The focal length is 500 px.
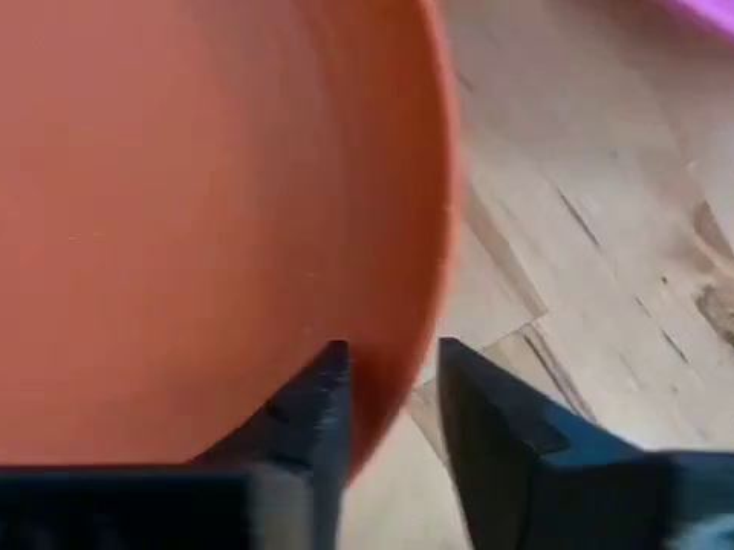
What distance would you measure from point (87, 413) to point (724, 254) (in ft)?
0.537

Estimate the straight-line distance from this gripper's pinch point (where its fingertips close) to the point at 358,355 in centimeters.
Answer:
0.8

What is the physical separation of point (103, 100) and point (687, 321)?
0.151 metres

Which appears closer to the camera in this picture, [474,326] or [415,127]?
[415,127]

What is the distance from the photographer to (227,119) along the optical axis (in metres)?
0.112

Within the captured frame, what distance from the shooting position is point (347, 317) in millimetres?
115

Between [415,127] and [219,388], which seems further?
[219,388]

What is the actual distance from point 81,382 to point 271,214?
66 millimetres

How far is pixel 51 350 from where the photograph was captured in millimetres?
122

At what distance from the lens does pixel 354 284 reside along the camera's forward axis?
0.114 m

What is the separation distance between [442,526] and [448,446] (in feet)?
0.190

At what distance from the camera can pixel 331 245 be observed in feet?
0.382

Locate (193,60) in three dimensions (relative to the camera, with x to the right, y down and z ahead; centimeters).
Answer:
(-3.9, -4.8, 11.0)

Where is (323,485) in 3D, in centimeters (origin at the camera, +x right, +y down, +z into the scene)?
(-0.6, 2.7, 6.4)

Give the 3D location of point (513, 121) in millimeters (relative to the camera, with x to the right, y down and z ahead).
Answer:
(34, -36, 117)

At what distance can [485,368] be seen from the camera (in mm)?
89

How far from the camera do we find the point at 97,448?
127 millimetres

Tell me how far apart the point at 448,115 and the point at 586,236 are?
0.051m

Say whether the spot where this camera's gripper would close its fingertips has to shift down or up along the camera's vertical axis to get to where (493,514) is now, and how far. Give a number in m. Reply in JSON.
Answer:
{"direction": "down", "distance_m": 0.017}

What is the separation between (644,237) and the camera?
0.122 m

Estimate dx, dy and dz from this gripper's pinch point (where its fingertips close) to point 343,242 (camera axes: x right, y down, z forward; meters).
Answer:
(-0.012, -0.027, 0.006)

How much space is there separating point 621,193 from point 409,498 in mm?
96

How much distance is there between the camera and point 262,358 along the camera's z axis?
0.401 feet

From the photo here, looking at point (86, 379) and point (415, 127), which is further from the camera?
point (86, 379)

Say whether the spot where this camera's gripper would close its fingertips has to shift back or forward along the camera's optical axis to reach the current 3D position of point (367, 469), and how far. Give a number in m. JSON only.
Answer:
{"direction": "forward", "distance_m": 0.025}
